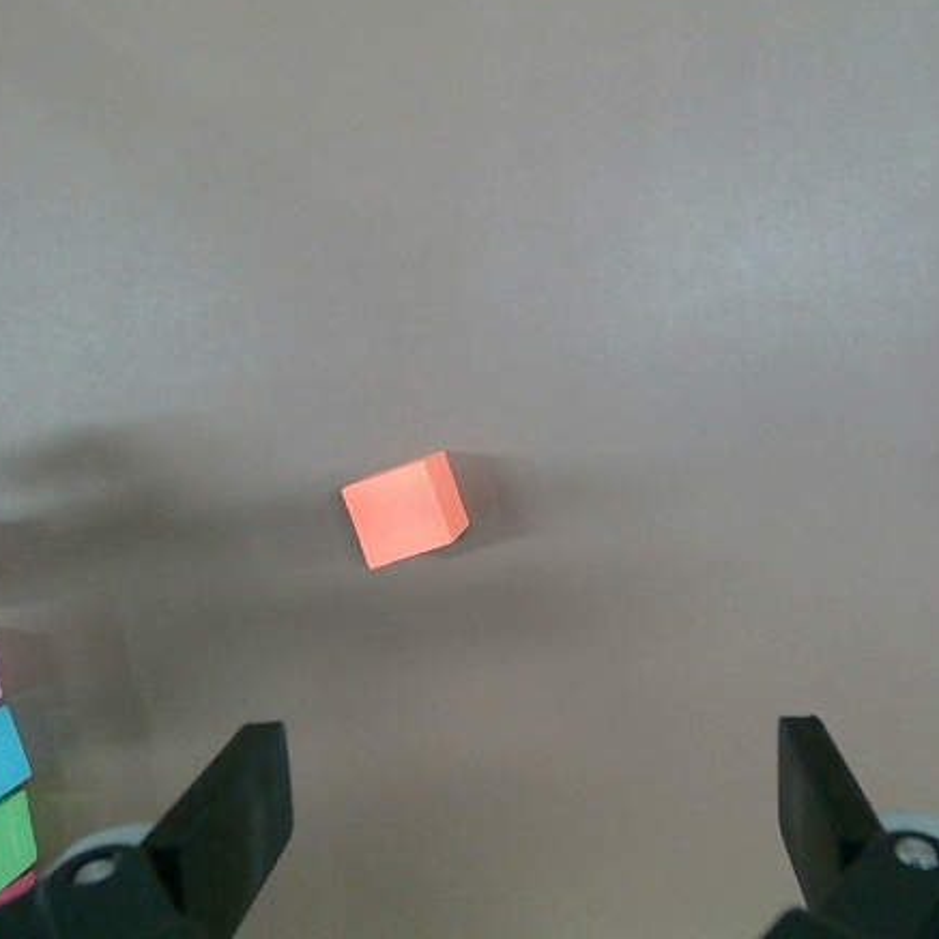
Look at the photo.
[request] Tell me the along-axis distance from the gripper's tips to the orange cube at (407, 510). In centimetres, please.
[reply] 39.6 centimetres
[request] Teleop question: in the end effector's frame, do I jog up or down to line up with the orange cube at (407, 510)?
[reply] down
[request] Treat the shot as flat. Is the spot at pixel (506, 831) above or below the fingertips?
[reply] below
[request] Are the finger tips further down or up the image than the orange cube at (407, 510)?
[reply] down
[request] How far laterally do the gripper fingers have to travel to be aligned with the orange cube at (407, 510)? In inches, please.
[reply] 4.3 inches to the left
